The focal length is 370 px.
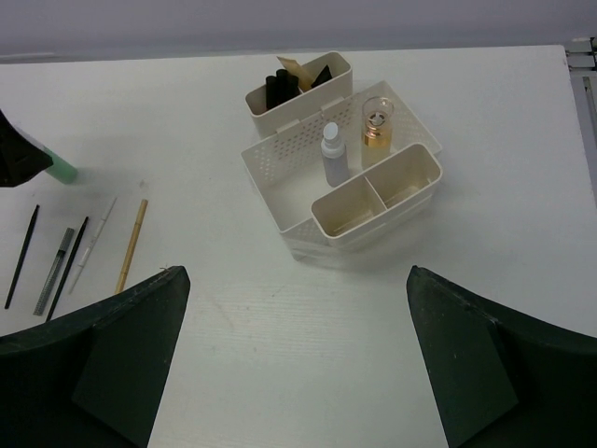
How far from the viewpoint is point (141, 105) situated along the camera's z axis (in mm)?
622

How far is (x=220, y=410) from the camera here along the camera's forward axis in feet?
1.375

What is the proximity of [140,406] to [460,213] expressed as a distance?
444 millimetres

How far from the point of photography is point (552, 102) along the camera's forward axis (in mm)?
503

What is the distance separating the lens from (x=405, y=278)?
44.4cm

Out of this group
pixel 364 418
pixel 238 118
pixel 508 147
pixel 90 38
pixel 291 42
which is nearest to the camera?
pixel 364 418

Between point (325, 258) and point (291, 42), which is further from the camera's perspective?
point (291, 42)

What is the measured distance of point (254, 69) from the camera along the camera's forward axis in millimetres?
612

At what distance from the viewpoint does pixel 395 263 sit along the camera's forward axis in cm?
45.3

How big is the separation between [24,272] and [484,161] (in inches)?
26.28

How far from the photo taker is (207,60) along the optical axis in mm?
638

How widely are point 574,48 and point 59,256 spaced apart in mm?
825

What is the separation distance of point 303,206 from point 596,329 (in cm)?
35.8

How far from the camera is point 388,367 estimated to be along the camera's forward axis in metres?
0.409

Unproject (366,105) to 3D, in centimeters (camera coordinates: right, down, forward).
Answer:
(7.8, -13.0, 40.6)

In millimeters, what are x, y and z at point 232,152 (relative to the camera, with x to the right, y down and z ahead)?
(-94, -106, 555)

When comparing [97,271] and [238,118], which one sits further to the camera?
[238,118]
